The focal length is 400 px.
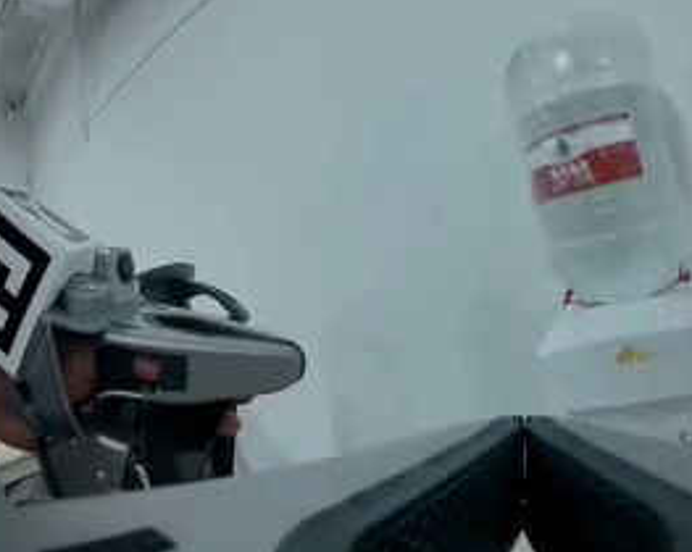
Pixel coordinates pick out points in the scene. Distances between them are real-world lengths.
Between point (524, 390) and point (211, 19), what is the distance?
157.5 centimetres

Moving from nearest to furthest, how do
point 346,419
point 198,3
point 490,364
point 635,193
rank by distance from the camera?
point 635,193, point 490,364, point 346,419, point 198,3

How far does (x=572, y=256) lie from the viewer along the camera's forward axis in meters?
0.534

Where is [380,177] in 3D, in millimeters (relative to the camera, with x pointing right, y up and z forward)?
(75, 240, 984)

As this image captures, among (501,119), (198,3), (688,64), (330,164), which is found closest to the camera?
(688,64)

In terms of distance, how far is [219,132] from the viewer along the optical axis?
1.375 meters

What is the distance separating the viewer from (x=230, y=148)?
1.347 metres

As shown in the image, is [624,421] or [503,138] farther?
[503,138]

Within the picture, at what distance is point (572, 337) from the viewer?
1.688ft

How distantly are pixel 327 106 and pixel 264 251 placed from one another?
477 mm

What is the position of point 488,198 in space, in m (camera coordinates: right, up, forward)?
(0.296, 0.165, 0.813)

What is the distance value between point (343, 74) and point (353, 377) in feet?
2.667

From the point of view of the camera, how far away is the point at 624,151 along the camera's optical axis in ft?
1.418

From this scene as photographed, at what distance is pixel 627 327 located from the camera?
458mm

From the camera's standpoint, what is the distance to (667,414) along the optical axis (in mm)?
434

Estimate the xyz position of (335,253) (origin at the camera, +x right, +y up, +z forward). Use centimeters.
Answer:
(-2.8, 5.9, 111.6)

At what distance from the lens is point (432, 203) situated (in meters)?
0.903

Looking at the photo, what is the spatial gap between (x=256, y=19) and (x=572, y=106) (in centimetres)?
113.1

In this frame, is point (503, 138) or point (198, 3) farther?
point (198, 3)

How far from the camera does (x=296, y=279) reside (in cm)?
122.9

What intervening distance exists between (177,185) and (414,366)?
113.1 centimetres

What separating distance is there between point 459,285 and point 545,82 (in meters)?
0.514

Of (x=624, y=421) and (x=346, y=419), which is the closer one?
(x=624, y=421)
